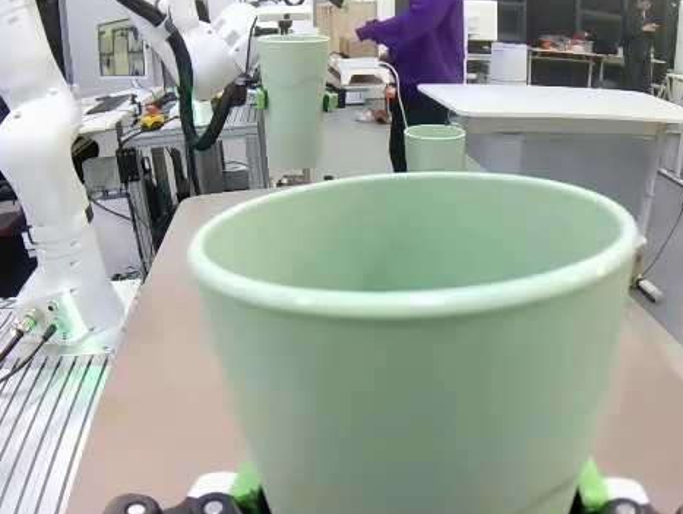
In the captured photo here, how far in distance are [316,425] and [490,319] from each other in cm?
3.0

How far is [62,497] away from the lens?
1.769 feet

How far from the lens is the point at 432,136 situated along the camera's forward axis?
2.502ft

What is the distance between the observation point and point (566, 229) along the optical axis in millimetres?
101

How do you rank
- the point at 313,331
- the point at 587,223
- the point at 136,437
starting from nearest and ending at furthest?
the point at 313,331 → the point at 587,223 → the point at 136,437

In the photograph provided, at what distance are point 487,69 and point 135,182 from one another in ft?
12.355

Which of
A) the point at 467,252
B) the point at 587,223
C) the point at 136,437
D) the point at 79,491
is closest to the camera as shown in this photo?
the point at 587,223

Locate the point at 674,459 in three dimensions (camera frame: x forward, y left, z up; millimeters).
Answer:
(372, -292, -180)

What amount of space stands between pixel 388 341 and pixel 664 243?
3253 millimetres

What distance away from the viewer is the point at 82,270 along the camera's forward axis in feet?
2.610

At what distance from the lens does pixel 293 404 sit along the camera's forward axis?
73 mm

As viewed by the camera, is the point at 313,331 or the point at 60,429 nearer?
the point at 313,331

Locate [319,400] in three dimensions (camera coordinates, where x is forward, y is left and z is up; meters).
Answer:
(0.070, 0.003, -0.020)

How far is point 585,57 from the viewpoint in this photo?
5.011 meters

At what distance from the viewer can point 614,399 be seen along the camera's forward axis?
0.451 meters

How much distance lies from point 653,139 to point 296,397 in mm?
2288

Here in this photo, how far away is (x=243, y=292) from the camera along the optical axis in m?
0.069

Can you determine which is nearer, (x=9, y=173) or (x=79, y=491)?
(x=79, y=491)

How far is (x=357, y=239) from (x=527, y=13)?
609.6 centimetres

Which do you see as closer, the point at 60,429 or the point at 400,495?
the point at 400,495

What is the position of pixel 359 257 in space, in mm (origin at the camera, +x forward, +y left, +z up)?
(123, -4, 0)

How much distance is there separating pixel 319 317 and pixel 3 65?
29.44 inches

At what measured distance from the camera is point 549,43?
5.174 meters
